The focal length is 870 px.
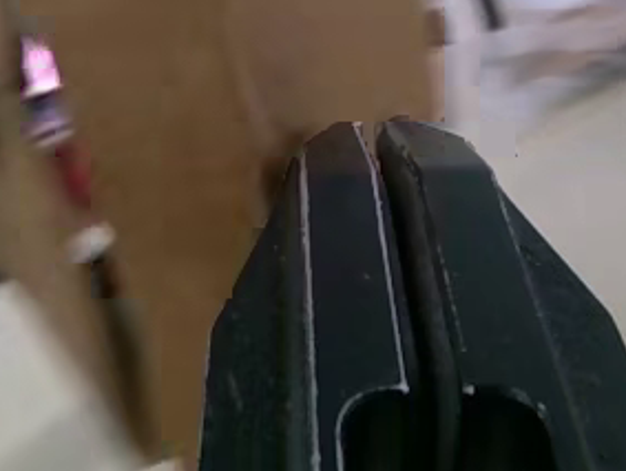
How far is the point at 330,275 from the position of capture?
0.221ft

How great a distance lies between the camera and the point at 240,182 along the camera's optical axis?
10.2 cm

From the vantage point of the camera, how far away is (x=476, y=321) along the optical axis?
64mm

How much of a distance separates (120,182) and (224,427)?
5.0cm

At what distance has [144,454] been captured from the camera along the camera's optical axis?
5.26 inches

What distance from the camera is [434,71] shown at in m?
0.13

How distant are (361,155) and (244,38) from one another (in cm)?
2.4

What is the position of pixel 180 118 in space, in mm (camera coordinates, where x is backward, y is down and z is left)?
(-98, -13, 15)

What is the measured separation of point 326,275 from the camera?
2.65 inches

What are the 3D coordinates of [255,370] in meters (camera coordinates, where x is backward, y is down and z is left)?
(-0.064, 0.009, 0.004)

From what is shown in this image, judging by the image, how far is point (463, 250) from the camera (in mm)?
69

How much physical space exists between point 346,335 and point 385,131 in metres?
0.03

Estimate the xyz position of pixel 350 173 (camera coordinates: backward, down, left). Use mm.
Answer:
(-78, -6, -3)

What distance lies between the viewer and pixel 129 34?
0.10m

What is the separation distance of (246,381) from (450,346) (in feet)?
0.05

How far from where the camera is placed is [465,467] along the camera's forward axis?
0.06 m
